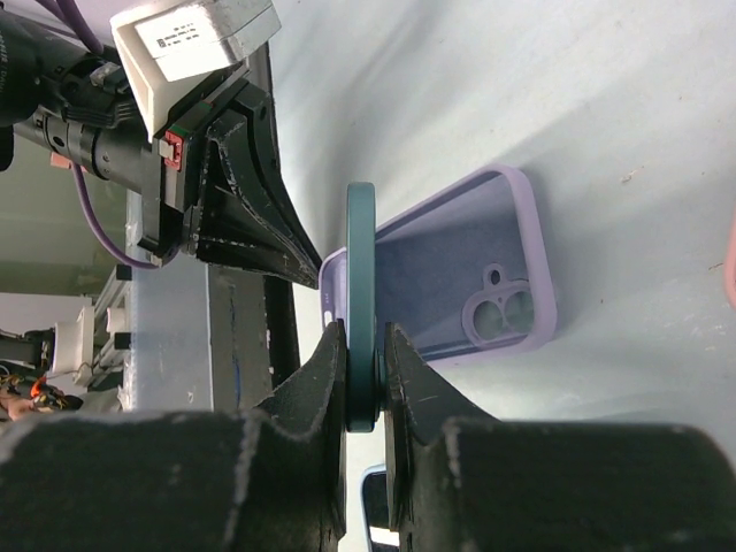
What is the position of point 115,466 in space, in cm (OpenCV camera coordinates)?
(-1.9, 1.4, 3.2)

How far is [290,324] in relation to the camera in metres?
0.347

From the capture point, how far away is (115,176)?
0.235 meters

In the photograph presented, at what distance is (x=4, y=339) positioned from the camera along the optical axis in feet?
3.082

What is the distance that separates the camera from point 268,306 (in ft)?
1.194

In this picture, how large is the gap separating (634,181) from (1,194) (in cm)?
239.2

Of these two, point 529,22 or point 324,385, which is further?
point 529,22

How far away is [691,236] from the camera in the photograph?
138 millimetres

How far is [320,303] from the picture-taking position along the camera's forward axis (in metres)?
0.303

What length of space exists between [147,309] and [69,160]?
49.7 cm

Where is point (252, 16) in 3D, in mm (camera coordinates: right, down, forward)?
(-47, -103, 174)

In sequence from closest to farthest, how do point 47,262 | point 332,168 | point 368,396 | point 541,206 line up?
point 368,396
point 541,206
point 332,168
point 47,262

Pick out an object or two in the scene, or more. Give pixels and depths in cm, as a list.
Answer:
- phone (362, 265): 12.2 cm
- case (460, 282): 20.8 cm

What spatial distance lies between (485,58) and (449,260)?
9.6 centimetres

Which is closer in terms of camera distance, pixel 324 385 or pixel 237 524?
pixel 237 524

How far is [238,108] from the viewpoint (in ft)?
0.737

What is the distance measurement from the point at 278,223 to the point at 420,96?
0.106 meters

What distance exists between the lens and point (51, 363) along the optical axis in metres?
0.962
